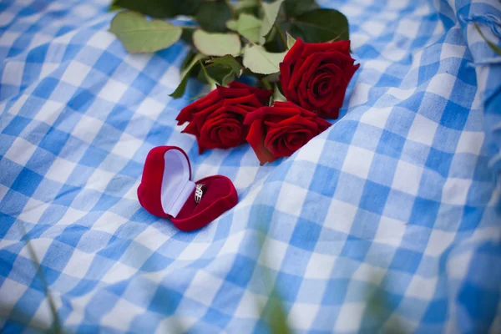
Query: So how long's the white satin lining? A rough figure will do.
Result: It comes to about 50 mm.
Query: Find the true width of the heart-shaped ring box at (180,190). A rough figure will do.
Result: About 45 mm, judging by the image.
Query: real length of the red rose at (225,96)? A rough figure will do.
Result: It comes to about 73 mm.
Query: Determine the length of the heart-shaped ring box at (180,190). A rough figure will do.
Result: It's 66 mm long.
